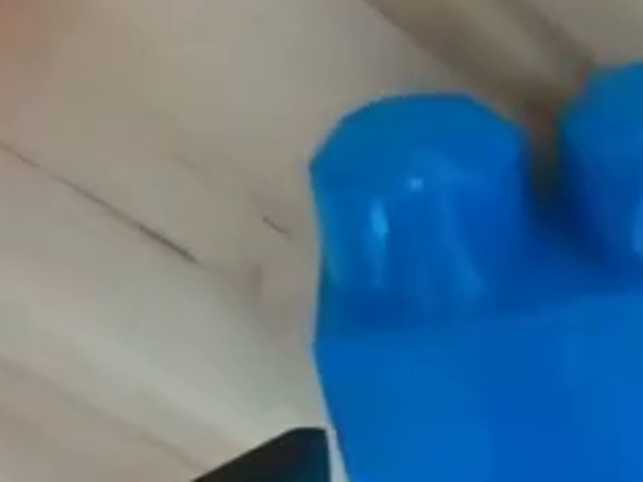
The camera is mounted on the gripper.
(1) How far away does the surface at (513,91) sit from the point where this was shot? I need it in cm. A rough figure will do. Format: JSON
Solution: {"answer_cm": 12}
(2) Depth to the blue block near (562,338), please. I need it in cm. A rough figure will do. Format: JSON
Solution: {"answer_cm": 10}
